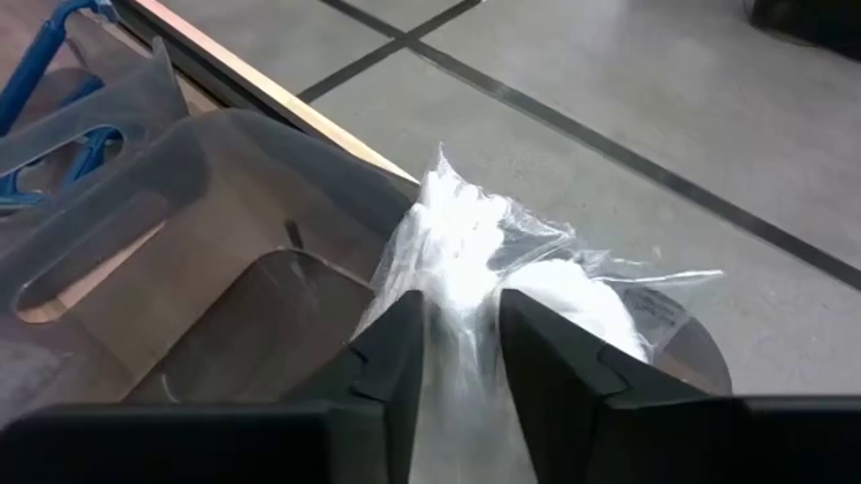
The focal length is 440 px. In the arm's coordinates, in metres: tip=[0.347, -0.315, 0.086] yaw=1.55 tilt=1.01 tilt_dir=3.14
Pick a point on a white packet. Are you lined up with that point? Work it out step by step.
White packet: pixel (505, 274)
Going straight down, the gripper lands at: (469, 312)
Error right in the image ≈ 0.010 m
Error up in the image ≈ 0.010 m
Image right, in the arm's axes = (cos(yaw), sin(yaw)) = (cos(1.55), sin(1.55)) = (0.021, 1.000)
Image up, in the arm's axes = (-sin(yaw), cos(yaw)) = (-1.000, 0.021)
Move = error right × image right + error up × image up = 0.010 × (0.021, 1.000) + 0.010 × (-1.000, 0.021) = (-0.010, 0.010) m
Target = tip + move = (0.347, -0.315) + (-0.010, 0.010) = (0.337, -0.305) m
Length of the move = √((-0.010)² + 0.010²) = 0.014 m
Lined up (within 0.02 m)? 0.014 < 0.02, so yes
